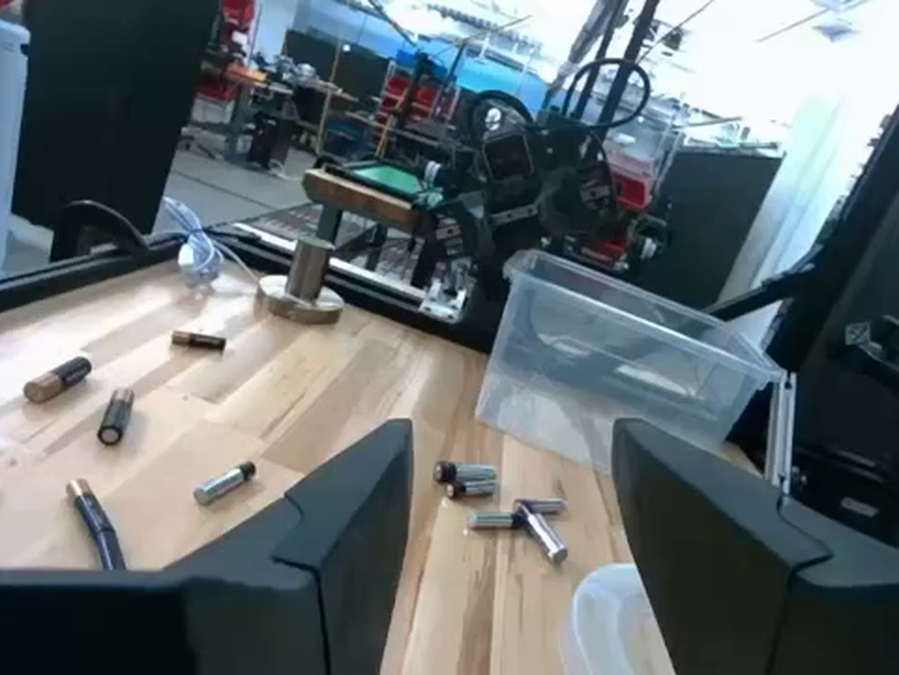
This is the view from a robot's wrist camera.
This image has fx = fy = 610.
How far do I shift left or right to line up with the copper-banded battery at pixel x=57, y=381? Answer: 11.0 in to the left or so.
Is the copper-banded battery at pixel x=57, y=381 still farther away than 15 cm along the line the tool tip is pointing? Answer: yep
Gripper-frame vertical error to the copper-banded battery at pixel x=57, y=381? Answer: Move the gripper 4.0 in down.
